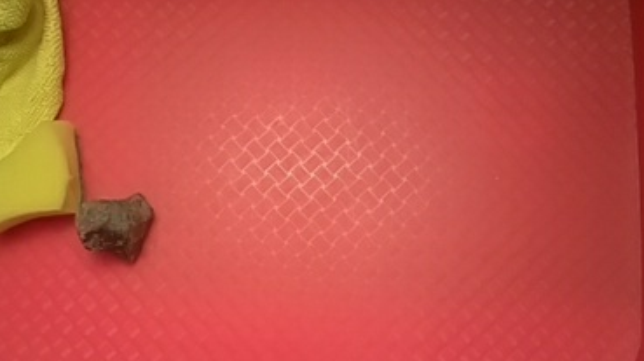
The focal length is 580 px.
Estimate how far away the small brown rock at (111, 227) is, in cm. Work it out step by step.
Actual size ≈ 2.5 cm
Opposite edges: (104, 251), (120, 200)
Apparent size = sqrt((120 - 104)^2 + (251 - 200)^2) = 53 px
Distance from the camera = focal length * actual size / apparent size = 580 * 2.5 / 53 = 27.4 cm
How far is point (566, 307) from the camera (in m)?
0.27
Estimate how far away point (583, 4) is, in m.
0.29
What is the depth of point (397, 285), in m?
0.27
